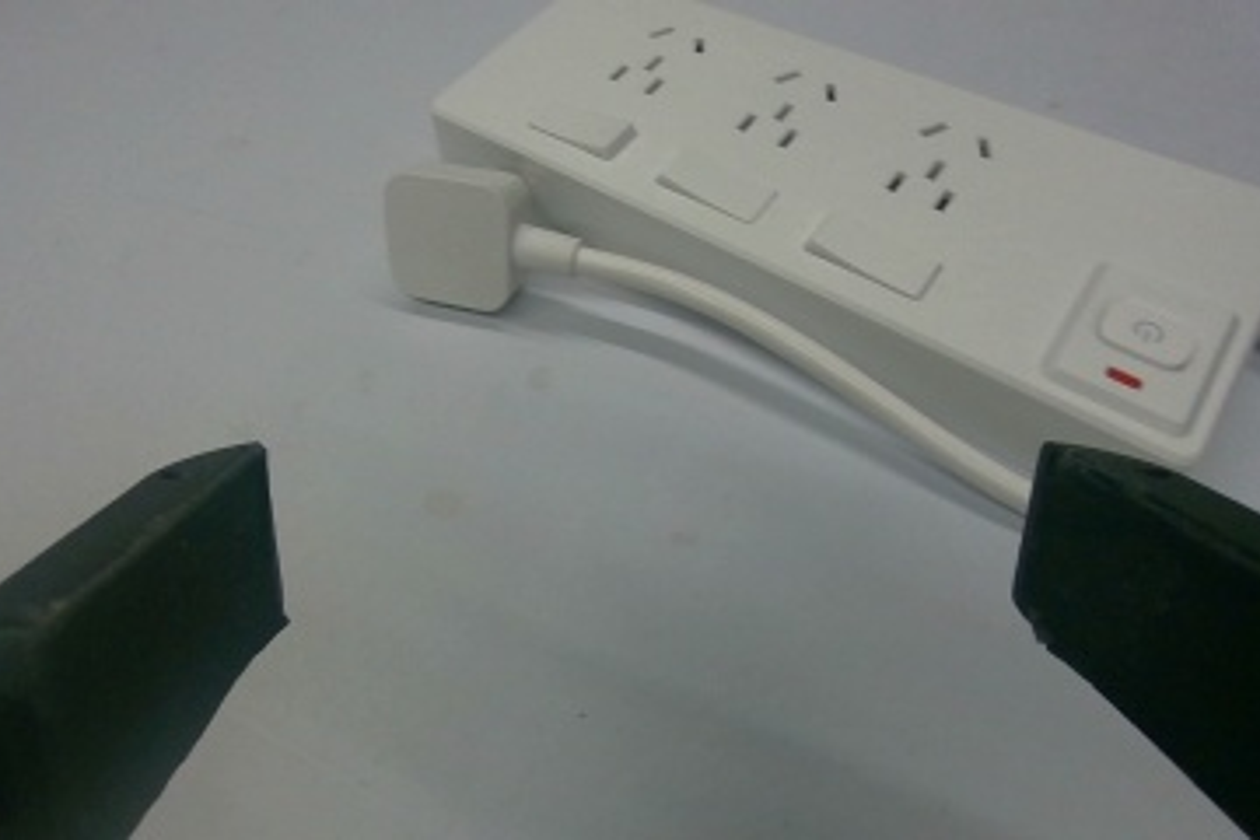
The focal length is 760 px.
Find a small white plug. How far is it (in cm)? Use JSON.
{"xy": [453, 204], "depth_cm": 19.4}
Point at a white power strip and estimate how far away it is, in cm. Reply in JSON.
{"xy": [1030, 271], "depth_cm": 17.4}
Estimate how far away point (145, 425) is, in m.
0.206
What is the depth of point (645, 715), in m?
0.156
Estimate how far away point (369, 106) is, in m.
0.271
